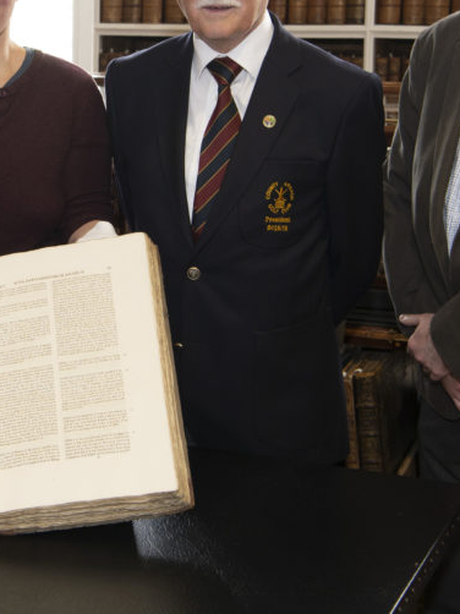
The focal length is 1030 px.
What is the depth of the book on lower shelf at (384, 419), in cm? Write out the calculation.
Endpoints: (379, 350), (384, 473)
Actual size ~ 28.8 cm
Size in pixels = sqrt((384 - 379)**2 + (473 - 350)**2) = 123 px
Distance from the camera = focal length * actual size / size in pixels = 1030 * 28.8 / 123 = 241.2 cm
